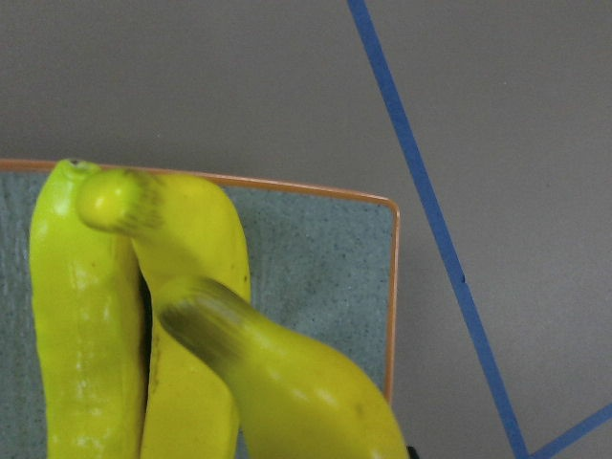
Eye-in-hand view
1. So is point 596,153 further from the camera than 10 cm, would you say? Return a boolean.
True
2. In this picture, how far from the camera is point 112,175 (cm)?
12.1
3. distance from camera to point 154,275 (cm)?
13.8
